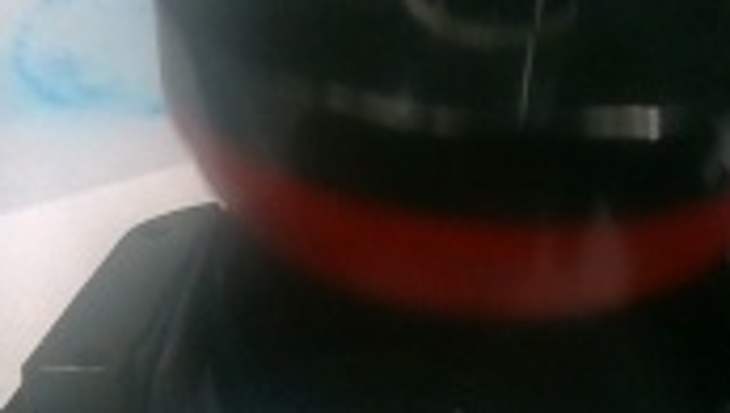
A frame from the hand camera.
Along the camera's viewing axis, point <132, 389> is 6.9cm out.
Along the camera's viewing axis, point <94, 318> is 7.5cm out.
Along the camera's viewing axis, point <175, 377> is 7.6cm out.
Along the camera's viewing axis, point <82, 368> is 6.8cm out.
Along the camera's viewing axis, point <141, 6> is 21.1cm out.
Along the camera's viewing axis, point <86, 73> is 19.7cm out.
